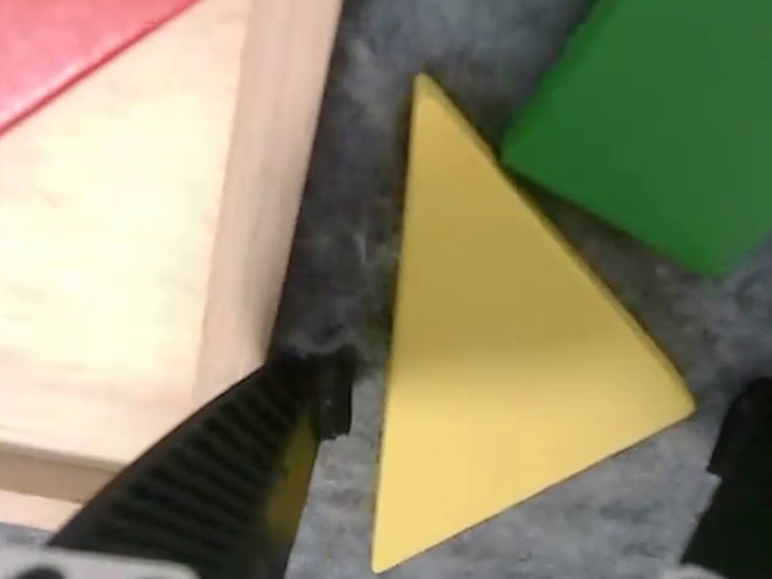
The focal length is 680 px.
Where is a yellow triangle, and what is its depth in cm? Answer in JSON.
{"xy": [524, 377], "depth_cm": 10.5}
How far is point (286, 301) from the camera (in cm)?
11.1
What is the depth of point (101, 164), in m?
0.099
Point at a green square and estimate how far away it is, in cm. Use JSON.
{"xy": [692, 112], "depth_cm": 8.1}
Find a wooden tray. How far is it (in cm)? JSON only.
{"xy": [85, 278], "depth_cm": 11.0}
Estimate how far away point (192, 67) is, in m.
0.090
